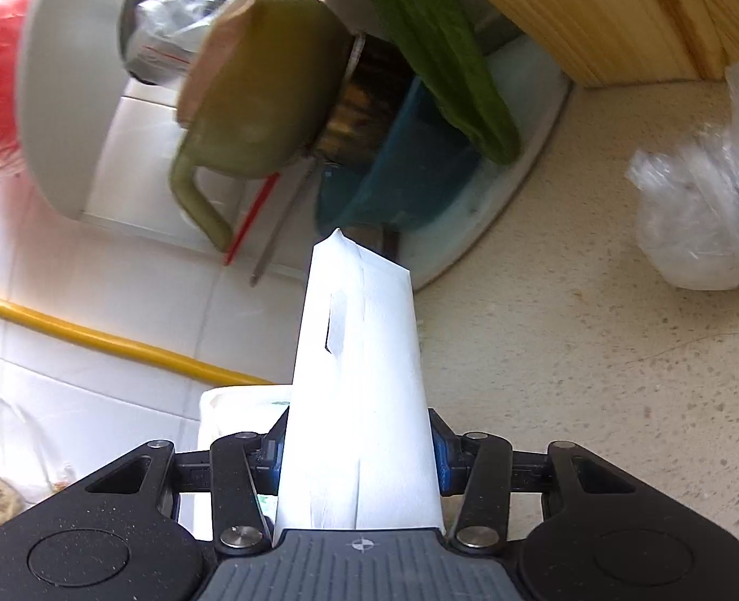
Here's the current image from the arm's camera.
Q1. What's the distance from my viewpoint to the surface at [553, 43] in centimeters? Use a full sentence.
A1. As far as I can tell, the surface at [553, 43] is 17.5 centimeters from the camera.

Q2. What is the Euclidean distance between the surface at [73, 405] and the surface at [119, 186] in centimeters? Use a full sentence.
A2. From the surface at [73, 405] to the surface at [119, 186] it is 25.6 centimeters.

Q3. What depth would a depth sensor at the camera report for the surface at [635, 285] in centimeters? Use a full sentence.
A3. In this image, the depth of the surface at [635, 285] is roughly 13.4 centimeters.

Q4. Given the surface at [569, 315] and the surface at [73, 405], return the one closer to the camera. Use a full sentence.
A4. In the comparison between the surface at [569, 315] and the surface at [73, 405], the closer to the camera is the surface at [569, 315].

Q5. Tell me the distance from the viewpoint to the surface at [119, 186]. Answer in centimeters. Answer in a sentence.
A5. The distance between the camera and the surface at [119, 186] comes out to 35.6 centimeters.

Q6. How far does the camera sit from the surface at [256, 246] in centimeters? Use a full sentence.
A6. The surface at [256, 246] appears at a camera distance of 39.3 centimeters.

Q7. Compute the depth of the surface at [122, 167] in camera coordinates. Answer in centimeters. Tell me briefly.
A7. The surface at [122, 167] sits 35.8 centimeters from the camera.

